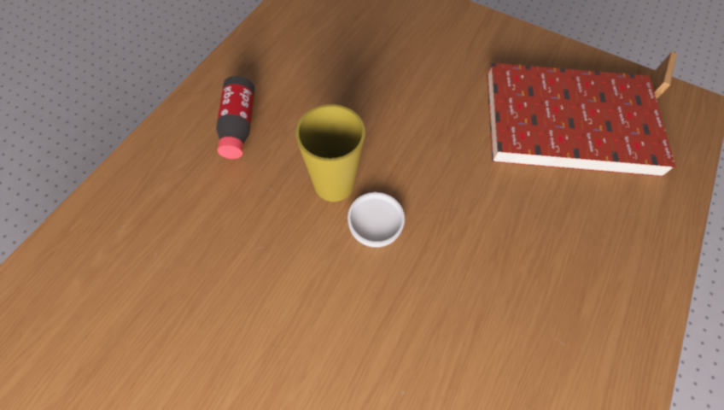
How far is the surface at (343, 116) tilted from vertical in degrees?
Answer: 6
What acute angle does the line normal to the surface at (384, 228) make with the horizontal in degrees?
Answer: 90
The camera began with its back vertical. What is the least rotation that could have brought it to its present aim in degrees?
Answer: 63
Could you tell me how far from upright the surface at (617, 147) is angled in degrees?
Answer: 90
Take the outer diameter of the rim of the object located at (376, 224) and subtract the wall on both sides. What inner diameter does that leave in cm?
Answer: 6.4
